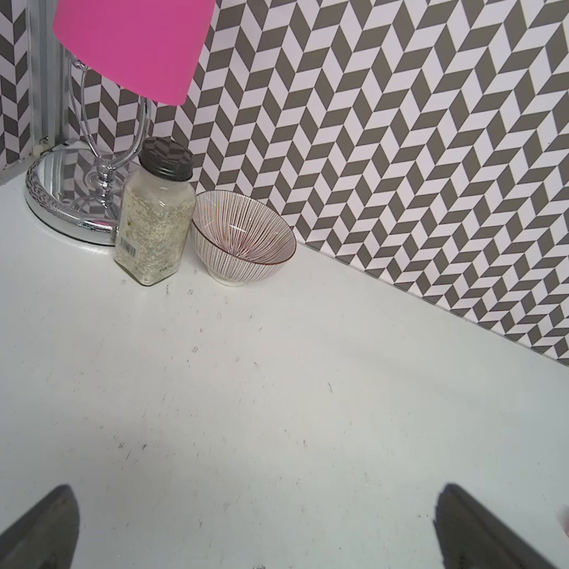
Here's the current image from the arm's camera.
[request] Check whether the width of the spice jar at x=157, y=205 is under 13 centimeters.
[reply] yes
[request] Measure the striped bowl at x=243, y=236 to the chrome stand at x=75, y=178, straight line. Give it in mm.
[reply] about 193 millimeters
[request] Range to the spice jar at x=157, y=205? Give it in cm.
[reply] about 29 centimeters
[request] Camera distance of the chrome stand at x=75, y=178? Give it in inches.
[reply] about 15 inches
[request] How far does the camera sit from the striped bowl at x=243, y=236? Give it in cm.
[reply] about 41 centimeters
